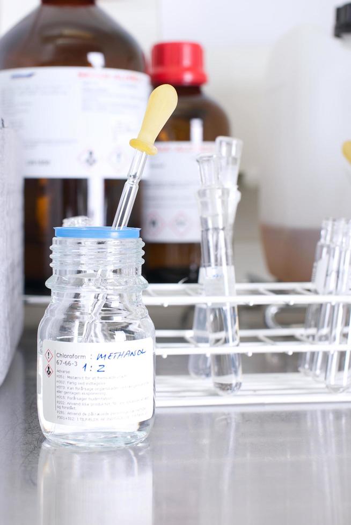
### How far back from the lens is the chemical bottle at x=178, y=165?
801 mm or so.

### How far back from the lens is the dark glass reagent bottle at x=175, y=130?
812 mm or so.

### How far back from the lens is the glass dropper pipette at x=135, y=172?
548 mm or so.

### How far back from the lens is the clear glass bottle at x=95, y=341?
522 mm or so.

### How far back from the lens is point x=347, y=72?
777 mm or so.

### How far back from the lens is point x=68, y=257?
530 mm or so.

